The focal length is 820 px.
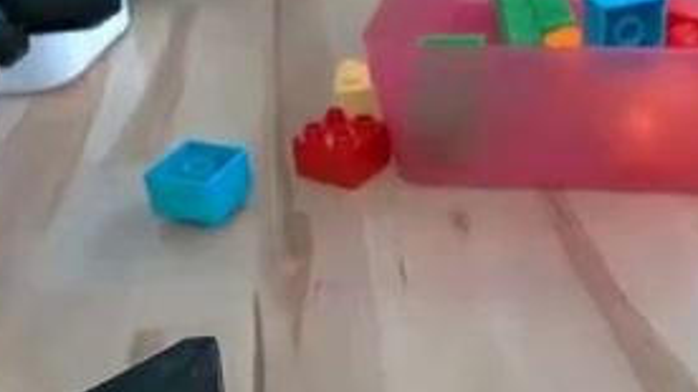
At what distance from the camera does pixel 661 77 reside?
30.5 centimetres

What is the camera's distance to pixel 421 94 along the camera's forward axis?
1.096 feet

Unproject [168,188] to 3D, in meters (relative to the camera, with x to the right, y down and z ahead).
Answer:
(-0.073, -0.003, 0.350)

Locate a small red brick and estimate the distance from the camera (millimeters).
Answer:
[342, 150], 366 millimeters

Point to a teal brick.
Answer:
(198, 183)

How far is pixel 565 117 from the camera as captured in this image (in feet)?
1.07

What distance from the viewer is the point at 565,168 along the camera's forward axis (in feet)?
1.12

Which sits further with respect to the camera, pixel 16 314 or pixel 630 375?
pixel 16 314

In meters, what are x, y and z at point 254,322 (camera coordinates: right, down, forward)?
(-0.033, 0.046, 0.301)

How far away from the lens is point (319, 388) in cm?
27.0

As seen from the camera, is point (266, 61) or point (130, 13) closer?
point (266, 61)

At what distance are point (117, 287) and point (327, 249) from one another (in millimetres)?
82

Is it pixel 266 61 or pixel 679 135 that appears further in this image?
pixel 266 61

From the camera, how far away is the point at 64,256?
35.1cm

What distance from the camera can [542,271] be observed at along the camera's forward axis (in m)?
0.30

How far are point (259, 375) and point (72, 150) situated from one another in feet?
0.68

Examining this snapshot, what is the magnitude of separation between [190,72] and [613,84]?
27.4 cm

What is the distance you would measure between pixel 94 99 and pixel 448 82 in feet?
0.79

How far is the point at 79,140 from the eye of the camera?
441 millimetres
